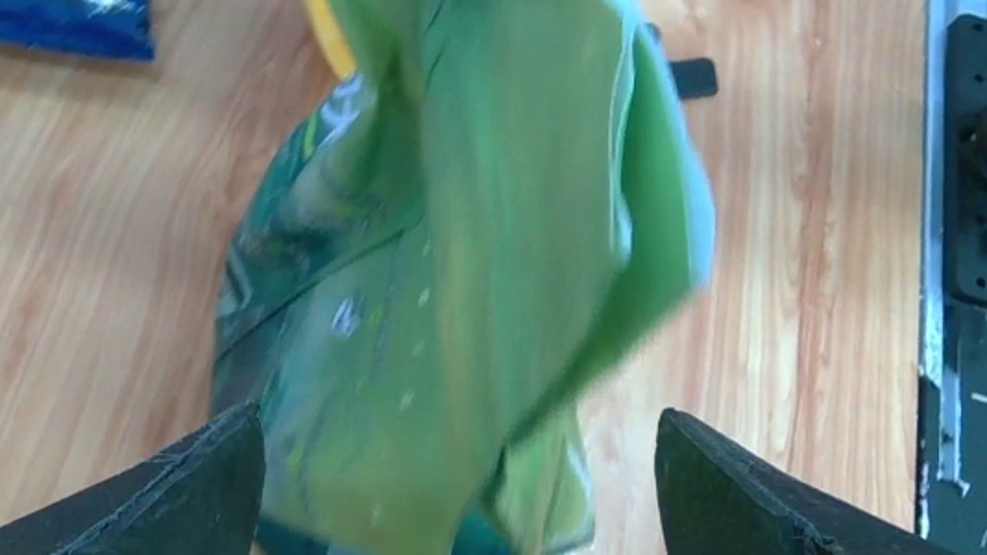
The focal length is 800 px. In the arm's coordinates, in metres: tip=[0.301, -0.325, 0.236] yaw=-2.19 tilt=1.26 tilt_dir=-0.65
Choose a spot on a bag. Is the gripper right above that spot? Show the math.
Bag: at (470, 250)
Going straight down, the gripper lands at: (457, 426)
Gap right in the image ≈ -0.002 m
Gap up in the image ≈ 0.012 m
Image right, in the arm's axes = (cos(yaw), sin(yaw)) = (cos(-2.19), sin(-2.19)) = (-0.580, -0.814)
Image up, in the arm's axes = (-sin(yaw), cos(yaw)) = (0.814, -0.580)
Move = gap right × image right + gap up × image up = -0.002 × (-0.580, -0.814) + 0.012 × (0.814, -0.580) = (0.011, -0.005) m
Goal = tip + move = (0.301, -0.325) + (0.011, -0.005) = (0.312, -0.330) m
Length of the move = √(0.011² + (-0.005)²) = 0.012 m
Lined up (within 0.02 m)? 0.012 < 0.02, so yes
